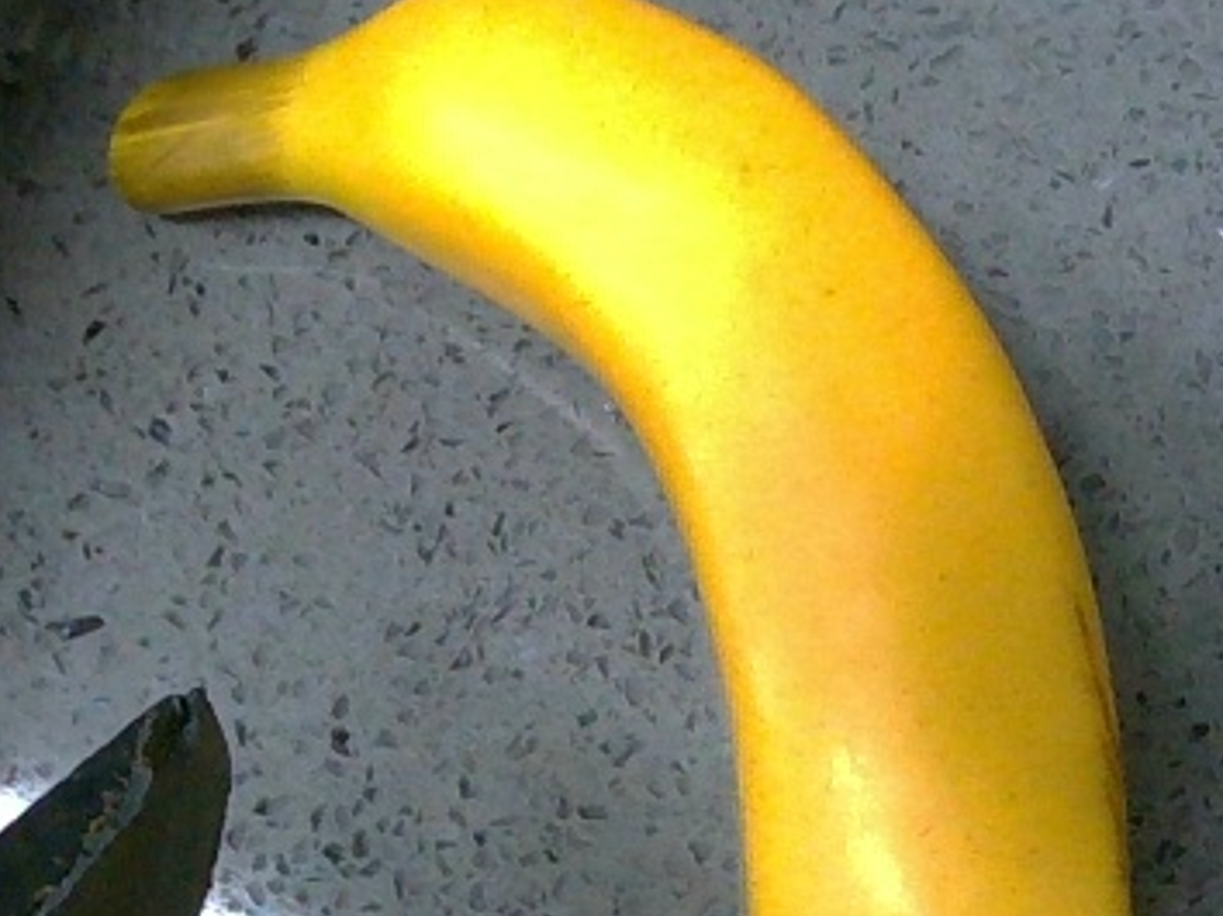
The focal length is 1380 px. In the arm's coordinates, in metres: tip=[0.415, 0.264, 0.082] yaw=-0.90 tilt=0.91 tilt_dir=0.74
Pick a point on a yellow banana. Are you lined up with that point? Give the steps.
Yellow banana: at (851, 572)
Going straight down, the gripper lands at: (738, 759)
Error right in the picture ≈ 0.010 m
Error up in the picture ≈ 0.016 m
Picture right, in the arm's axes = (cos(yaw), sin(yaw)) = (cos(-0.90), sin(-0.90)) = (0.622, -0.783)
Picture up, in the arm's axes = (-sin(yaw), cos(yaw)) = (0.783, 0.622)
Move = error right * picture right + error up * picture up = 0.010 * (0.622, -0.783) + 0.016 * (0.783, 0.622) = (0.019, 0.002) m
Target = tip + move = (0.415, 0.264) + (0.019, 0.002) = (0.434, 0.266) m
Distance to move = sqrt(0.019^2 + 0.002^2) = 0.019 m
Lined up (within 0.02 m)? 0.019 < 0.02, so yes
